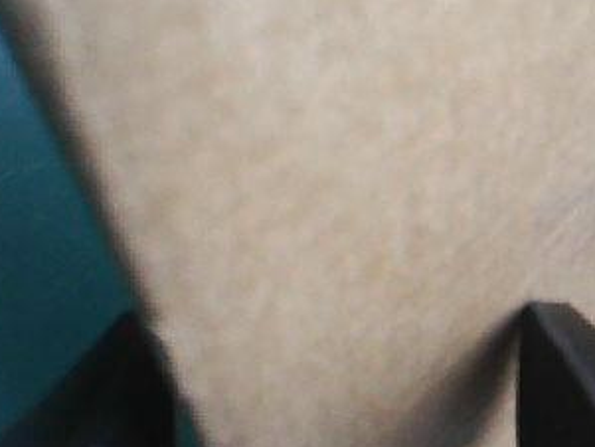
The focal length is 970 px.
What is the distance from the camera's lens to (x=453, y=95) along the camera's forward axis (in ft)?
0.272

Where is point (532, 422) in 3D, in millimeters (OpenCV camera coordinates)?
(27, 22, 114)

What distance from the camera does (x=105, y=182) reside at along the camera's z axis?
65mm

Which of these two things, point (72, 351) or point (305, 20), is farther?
point (72, 351)

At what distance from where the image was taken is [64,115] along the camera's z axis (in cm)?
6.1

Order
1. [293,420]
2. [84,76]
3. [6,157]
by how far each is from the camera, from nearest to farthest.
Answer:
[84,76] → [293,420] → [6,157]

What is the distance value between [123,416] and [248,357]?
0.020 metres

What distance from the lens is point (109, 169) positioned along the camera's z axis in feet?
0.210

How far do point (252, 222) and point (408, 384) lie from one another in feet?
0.131

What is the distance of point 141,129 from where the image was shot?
63mm

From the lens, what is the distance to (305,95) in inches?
2.77

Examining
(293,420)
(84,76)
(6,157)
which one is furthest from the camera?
(6,157)

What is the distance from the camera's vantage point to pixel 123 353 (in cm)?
10.6

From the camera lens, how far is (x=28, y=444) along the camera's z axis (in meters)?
0.090

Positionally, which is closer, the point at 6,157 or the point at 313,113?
the point at 313,113

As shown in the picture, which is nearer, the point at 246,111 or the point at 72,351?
the point at 246,111

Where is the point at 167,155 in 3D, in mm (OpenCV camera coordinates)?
(-9, -5, 65)

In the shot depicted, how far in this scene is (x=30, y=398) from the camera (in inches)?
12.10

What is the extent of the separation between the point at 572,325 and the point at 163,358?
0.051 m

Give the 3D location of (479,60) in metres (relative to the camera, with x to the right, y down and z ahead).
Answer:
(0.016, -0.014, 0.083)

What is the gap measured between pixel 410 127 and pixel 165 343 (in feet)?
0.086
